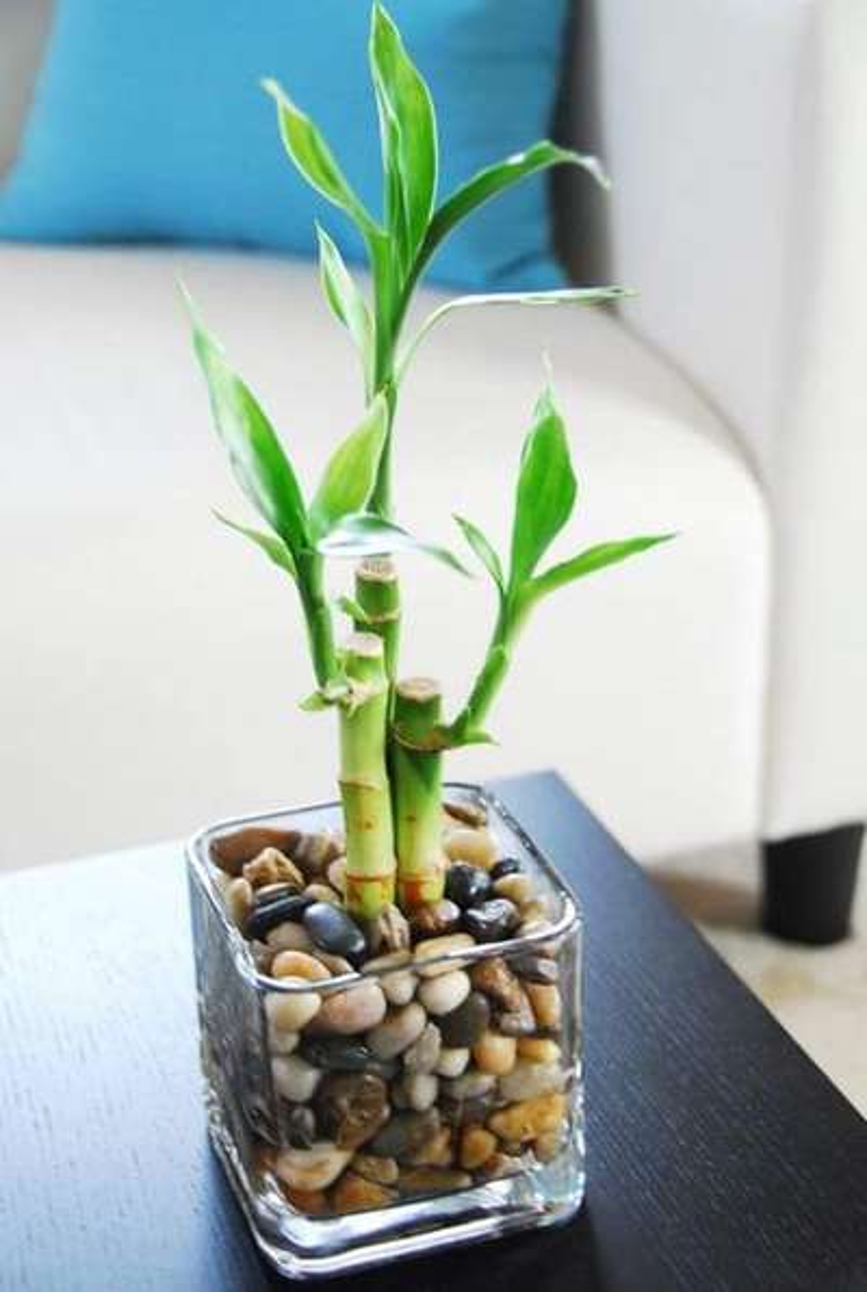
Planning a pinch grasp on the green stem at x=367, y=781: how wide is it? around 11 millimetres
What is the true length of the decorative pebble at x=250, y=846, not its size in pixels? around 24 millimetres
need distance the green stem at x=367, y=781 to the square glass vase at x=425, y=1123 around 86 millimetres
